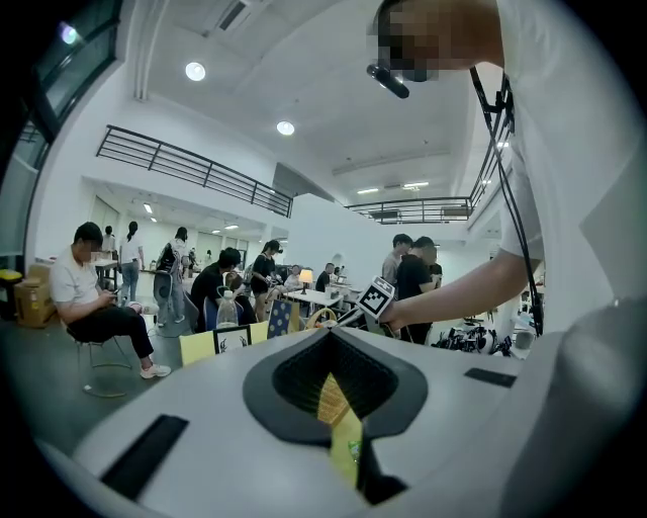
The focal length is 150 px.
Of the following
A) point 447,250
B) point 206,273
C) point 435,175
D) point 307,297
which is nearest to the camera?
point 206,273

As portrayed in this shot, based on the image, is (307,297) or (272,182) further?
(272,182)

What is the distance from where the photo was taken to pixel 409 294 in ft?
4.309

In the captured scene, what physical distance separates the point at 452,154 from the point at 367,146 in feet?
10.264

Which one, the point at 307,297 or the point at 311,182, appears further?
the point at 311,182

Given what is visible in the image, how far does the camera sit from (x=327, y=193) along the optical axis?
7180 mm

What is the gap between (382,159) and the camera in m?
5.188

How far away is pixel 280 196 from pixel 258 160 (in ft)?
4.869

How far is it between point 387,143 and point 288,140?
3.416m

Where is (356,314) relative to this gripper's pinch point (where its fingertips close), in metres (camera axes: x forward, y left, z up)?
(0.272, -0.072, -0.098)

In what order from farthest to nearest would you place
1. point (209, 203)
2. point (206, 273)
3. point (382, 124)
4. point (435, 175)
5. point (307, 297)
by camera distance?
1. point (435, 175)
2. point (382, 124)
3. point (209, 203)
4. point (307, 297)
5. point (206, 273)

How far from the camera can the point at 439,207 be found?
4285 mm

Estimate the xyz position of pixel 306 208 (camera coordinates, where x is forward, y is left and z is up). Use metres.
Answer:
(4.891, 0.619, 1.567)

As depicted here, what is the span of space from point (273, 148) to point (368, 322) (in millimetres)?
5964

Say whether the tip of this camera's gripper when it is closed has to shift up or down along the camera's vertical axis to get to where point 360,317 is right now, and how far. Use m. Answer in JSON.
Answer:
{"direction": "down", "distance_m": 0.100}

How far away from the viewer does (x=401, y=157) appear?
4.848 meters

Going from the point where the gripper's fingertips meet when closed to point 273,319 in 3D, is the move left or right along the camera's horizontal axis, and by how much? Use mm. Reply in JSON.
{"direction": "left", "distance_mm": 269}

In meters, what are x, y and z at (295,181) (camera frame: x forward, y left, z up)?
(5.978, 1.253, 3.139)

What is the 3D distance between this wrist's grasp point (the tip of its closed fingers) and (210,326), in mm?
1491

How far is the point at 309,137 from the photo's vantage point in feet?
14.655

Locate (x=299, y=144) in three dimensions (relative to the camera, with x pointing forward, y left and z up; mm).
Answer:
(4764, 934, 4056)

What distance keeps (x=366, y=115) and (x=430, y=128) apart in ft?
6.551

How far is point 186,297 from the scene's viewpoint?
1060mm

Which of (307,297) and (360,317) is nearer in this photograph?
(360,317)

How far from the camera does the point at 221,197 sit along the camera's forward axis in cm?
338.6

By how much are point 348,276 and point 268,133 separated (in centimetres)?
510.8

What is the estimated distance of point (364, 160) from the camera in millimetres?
5410
